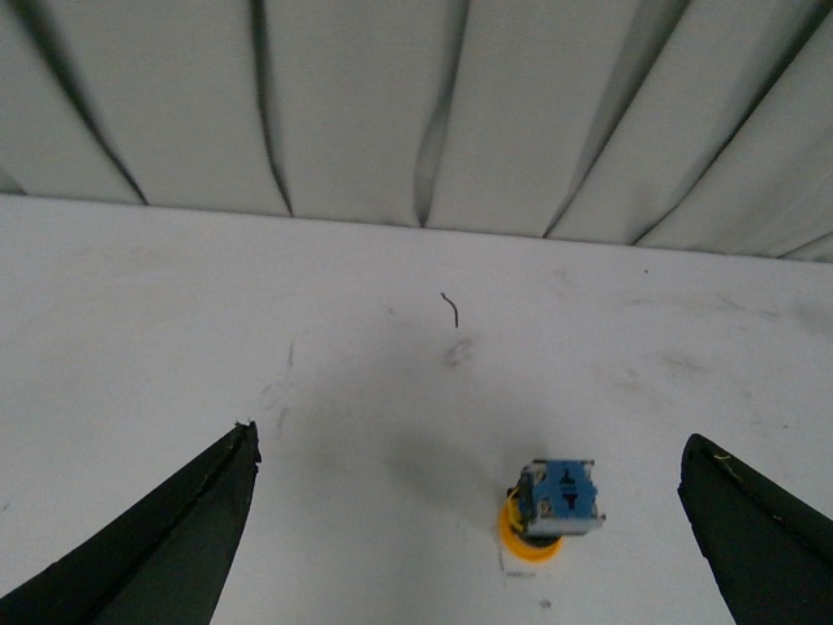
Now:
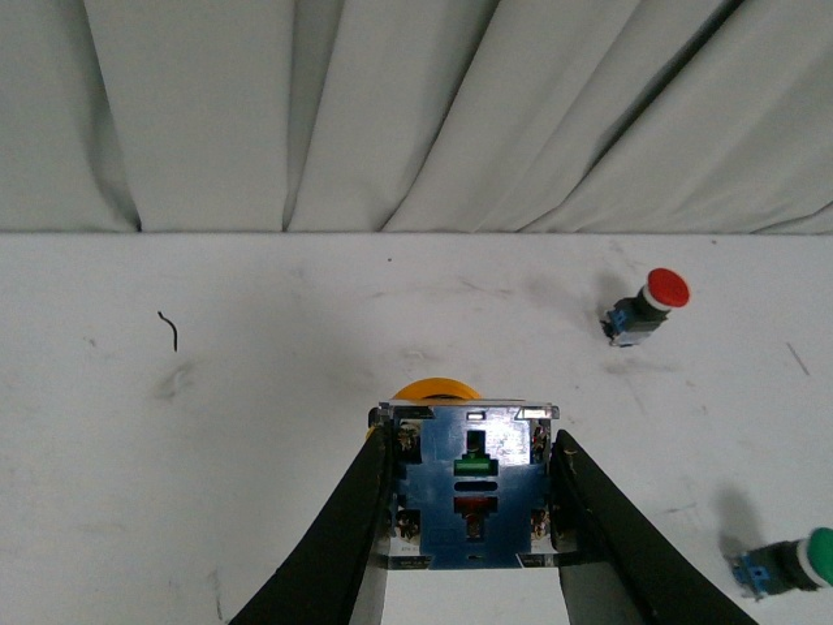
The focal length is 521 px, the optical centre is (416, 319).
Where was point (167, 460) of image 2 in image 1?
[452, 417]
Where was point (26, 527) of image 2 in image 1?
[344, 449]
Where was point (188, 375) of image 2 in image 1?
[467, 349]
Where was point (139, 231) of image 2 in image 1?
[423, 227]
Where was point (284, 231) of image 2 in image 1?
[545, 237]
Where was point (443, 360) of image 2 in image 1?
[708, 370]
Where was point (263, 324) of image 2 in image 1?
[531, 315]
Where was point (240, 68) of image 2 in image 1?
[576, 66]
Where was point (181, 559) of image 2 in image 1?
[467, 505]
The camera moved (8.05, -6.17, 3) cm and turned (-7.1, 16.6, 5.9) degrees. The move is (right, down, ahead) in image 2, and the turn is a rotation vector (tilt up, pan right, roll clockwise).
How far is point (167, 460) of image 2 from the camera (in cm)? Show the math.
In image 1: (452, 417)
Lens distortion: small
Without the rotation = (452, 417) rotated by (7.1, -16.6, -5.9) degrees = (307, 356)
Shift in x = 307 - 167 = 140 px
Pixels from centre = 307 - 416 = -109 px
Depth = (focal length * move right - pixels from centre * move ahead) / shift = (521 * 8.05 - (-109) * 3) / 140 = (4194.05 - (-327)) / 140 = 4521.05 / 140 = 32.3 cm
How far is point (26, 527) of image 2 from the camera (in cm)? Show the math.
In image 1: (344, 449)
Lens distortion: small
Without the rotation = (344, 449) rotated by (7.1, -16.6, -5.9) degrees = (195, 405)
Shift in x = 195 - 26 = 169 px
Pixels from centre = 195 - 416 = -221 px
Depth = (focal length * move right - pixels from centre * move ahead) / shift = (521 * 8.05 - (-221) * 3) / 169 = (4194.05 - (-663)) / 169 = 4857.05 / 169 = 28.7 cm
